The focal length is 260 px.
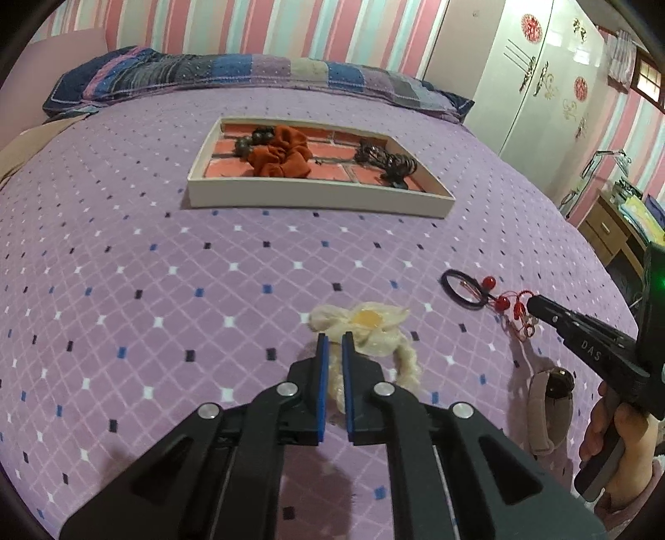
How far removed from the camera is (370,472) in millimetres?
112

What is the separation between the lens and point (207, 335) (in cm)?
15.0

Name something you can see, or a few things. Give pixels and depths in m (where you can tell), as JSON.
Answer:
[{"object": "desk", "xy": [619, 232]}, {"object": "orange scrunchie", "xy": [282, 151], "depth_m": 0.290}, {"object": "cream scrunchie", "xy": [366, 328], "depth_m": 0.159}, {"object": "white tray", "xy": [316, 203], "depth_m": 0.267}, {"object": "white wardrobe", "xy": [544, 79]}, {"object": "pinkish watch", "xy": [548, 408]}]

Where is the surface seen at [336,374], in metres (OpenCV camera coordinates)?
(0.002, 0.061, 0.145)

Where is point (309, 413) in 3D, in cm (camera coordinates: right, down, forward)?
(-0.7, 4.3, 6.9)

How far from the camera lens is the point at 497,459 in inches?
1.64

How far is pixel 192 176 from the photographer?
222 mm

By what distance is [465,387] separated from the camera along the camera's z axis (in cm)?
16.0

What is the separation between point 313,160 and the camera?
1.169 feet

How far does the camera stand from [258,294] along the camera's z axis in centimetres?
18.1

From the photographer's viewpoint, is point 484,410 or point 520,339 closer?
point 484,410

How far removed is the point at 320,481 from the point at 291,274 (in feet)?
0.49

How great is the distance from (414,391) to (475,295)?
0.441ft

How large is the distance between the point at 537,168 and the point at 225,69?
6.970 feet

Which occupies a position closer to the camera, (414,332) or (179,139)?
(414,332)

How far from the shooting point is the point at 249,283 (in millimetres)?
185

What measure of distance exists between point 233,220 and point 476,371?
0.839 ft

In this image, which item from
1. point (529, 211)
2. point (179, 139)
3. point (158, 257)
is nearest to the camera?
point (158, 257)
